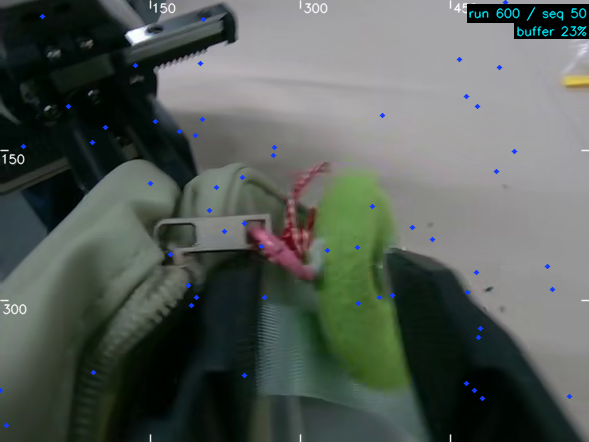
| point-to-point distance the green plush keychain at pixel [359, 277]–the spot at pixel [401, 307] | 1.2 centimeters |
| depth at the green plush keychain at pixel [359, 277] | 9.0 centimeters |
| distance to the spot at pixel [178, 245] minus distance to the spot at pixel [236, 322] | 2.7 centimeters |
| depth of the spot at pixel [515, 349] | 6.3 centimeters |
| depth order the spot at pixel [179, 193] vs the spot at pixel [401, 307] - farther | the spot at pixel [179, 193] |
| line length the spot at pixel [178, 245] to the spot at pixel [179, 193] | 2.2 centimeters |
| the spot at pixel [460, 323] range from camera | 6.6 centimeters |
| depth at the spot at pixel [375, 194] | 10.0 centimeters |
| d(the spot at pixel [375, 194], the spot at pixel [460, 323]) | 4.3 centimeters |
